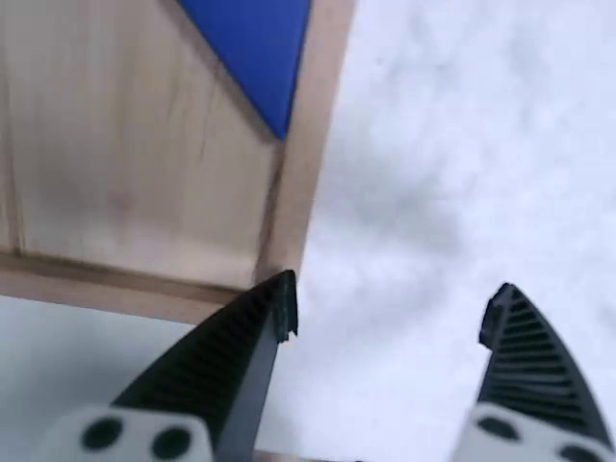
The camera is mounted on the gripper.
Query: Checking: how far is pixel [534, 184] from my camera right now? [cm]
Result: Estimated at 12.5 centimeters.
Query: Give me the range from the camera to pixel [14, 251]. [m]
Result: About 0.136 meters from the camera.
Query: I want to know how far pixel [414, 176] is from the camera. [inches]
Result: About 4.9 inches.
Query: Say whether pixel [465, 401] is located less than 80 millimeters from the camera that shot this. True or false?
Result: False
